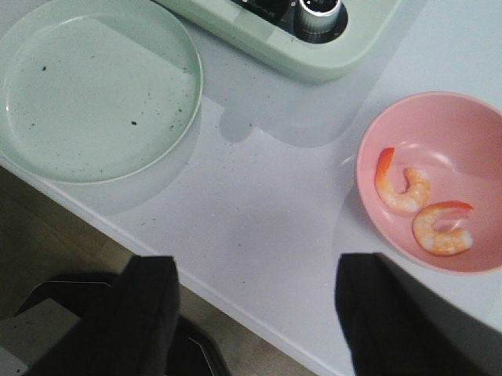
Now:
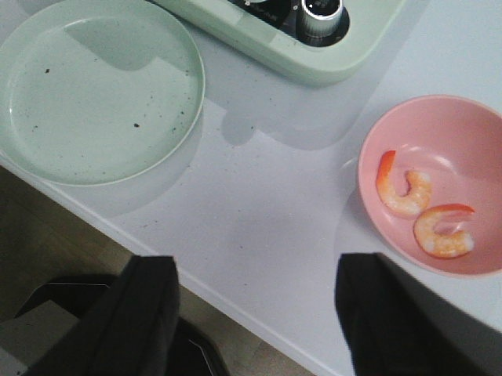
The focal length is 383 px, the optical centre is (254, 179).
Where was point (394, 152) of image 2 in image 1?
[392, 149]
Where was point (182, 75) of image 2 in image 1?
[180, 73]
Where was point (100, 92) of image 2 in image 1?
[98, 89]
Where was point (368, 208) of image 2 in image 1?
[366, 206]
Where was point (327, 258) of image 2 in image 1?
[326, 256]
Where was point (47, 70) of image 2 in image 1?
[44, 68]
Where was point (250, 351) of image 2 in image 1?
[250, 349]
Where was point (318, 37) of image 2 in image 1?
[315, 34]
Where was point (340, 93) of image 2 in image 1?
[338, 90]
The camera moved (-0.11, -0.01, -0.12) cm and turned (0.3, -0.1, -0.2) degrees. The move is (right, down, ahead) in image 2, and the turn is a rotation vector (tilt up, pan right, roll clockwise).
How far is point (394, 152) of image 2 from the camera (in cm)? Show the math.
Same point in image 1: (392, 149)
Lens distortion: small
With the camera's turn undone = (392, 149) rotated by (-0.3, 0.1, 0.2) degrees = (393, 151)
Shift in x = 393 - 394 = -1 px, too small to triangulate
Estimated depth ~ 32.5 cm
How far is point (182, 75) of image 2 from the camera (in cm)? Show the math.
Same point in image 1: (180, 73)
Lens distortion: small
With the camera's turn undone = (180, 73) rotated by (-0.3, 0.1, 0.2) degrees = (181, 75)
Shift in x = 181 - 182 = -1 px, too small to triangulate
Estimated depth ~ 35.4 cm
